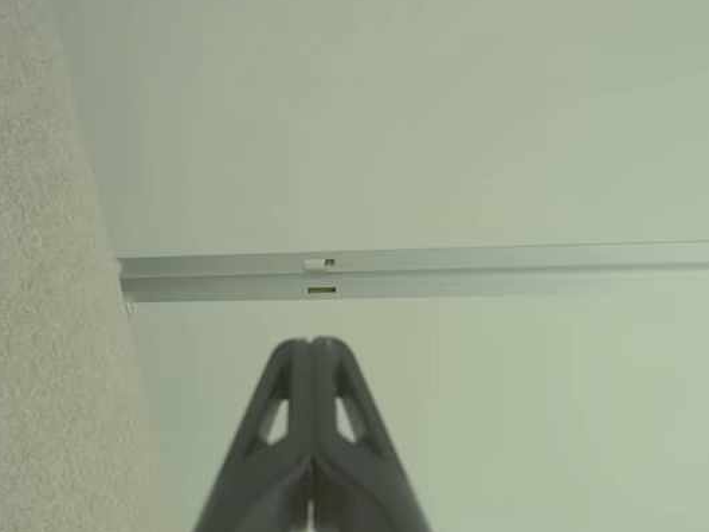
closest to lens, the point at (419,49) or the point at (549,511):
The point at (419,49)
larger camera distance the point at (18,130) or the point at (567,523):
The point at (567,523)
the point at (506,477) range from camera:
92.9 centimetres
range to the point at (175,191):
71.8 centimetres
dist the point at (18,163) to the point at (506,477):
82.3 centimetres
